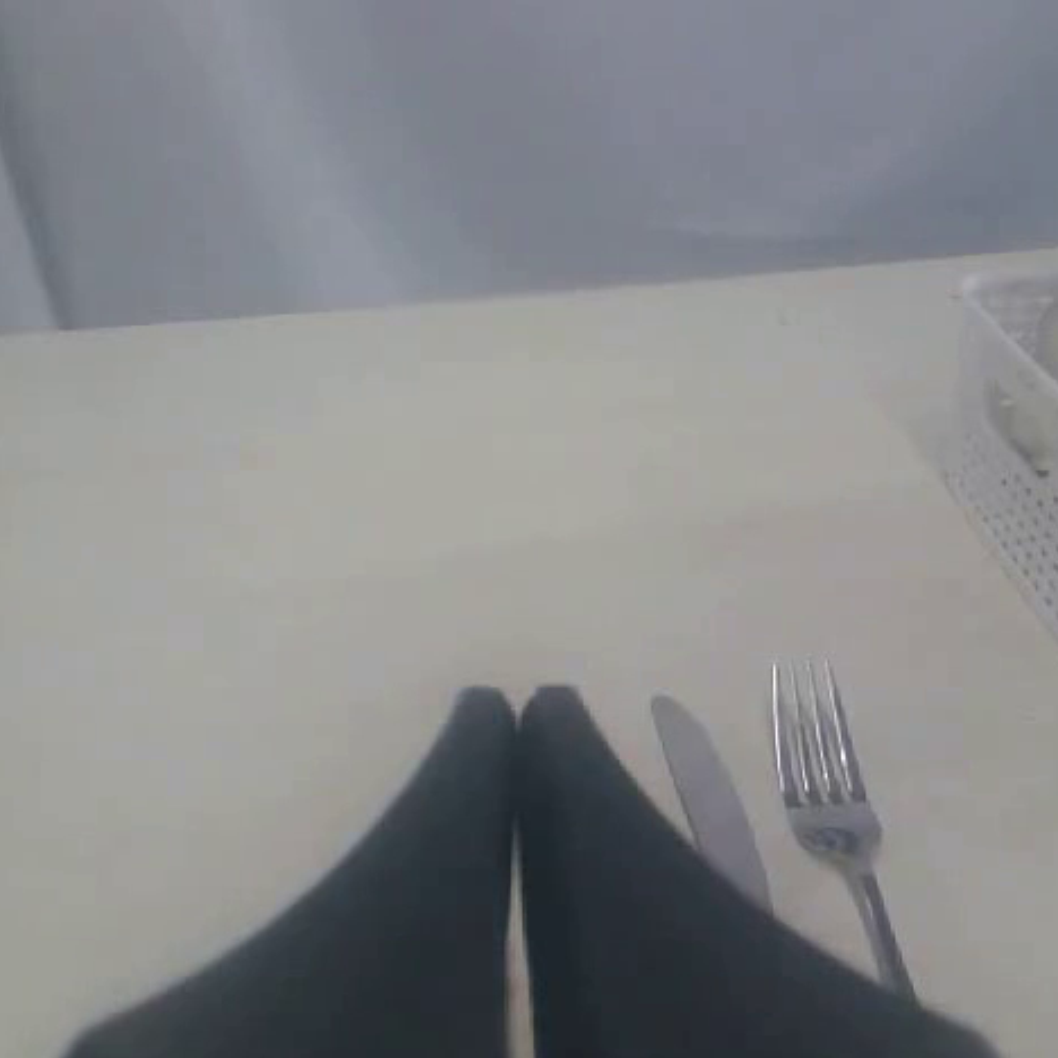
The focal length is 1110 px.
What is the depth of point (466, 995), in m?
0.060
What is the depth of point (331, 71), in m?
0.667
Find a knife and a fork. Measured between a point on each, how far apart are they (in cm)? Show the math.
Knife: at (706, 792), depth: about 35.1 cm
Fork: at (817, 769), depth: about 35.8 cm
Difference across the image: about 3.7 cm
Depth difference = 35.8 - 35.1 = 0.7 cm
Distance = sqrt(difference across the image^2 + depth difference^2) = sqrt(3.7^2 + 0.7^2) = 3.8 cm
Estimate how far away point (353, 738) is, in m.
0.377
